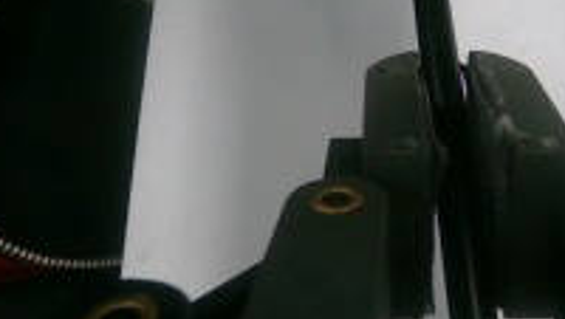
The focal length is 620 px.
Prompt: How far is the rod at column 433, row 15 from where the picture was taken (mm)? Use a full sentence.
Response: The rod at column 433, row 15 is at a depth of 90 mm.

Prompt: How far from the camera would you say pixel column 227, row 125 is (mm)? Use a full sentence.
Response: The distance between the lens and pixel column 227, row 125 is 201 mm.

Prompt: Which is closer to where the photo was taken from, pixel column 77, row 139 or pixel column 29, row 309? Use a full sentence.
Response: Comparing pixel column 77, row 139 and pixel column 29, row 309, the smaller distance from the camera belongs to pixel column 29, row 309.

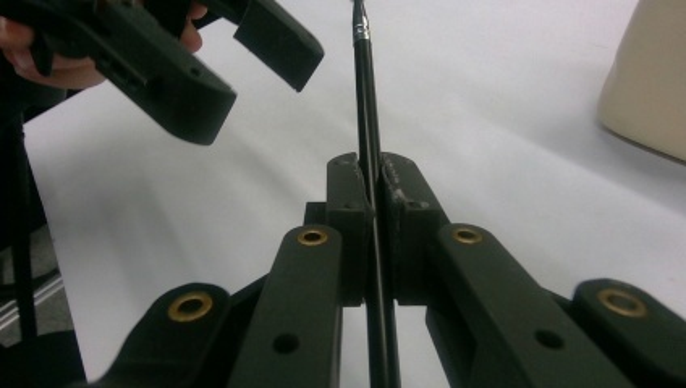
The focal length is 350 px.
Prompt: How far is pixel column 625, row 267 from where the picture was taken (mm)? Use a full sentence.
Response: Pixel column 625, row 267 is at a depth of 156 mm.

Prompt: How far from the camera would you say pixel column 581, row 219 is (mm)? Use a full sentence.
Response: The distance between the lens and pixel column 581, row 219 is 175 mm.

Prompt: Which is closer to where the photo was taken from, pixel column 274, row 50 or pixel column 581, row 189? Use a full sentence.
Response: Comparing pixel column 274, row 50 and pixel column 581, row 189, the smaller distance from the camera belongs to pixel column 274, row 50.

